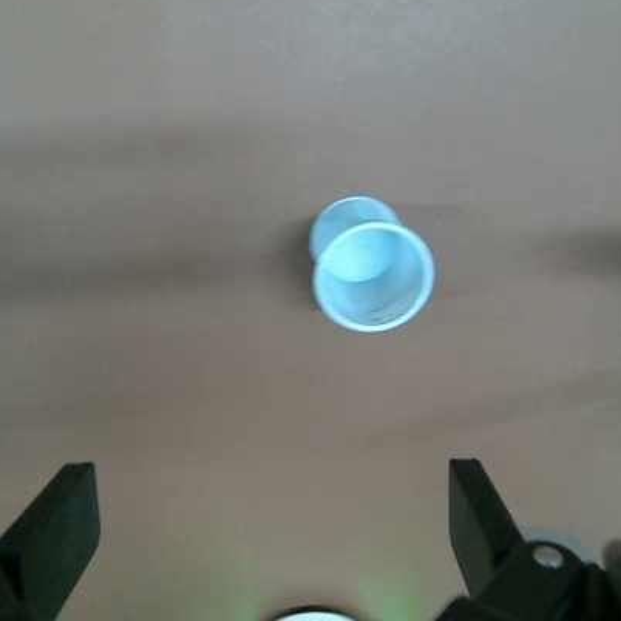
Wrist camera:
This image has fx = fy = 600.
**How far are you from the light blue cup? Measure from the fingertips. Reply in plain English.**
Something like 0.397m.

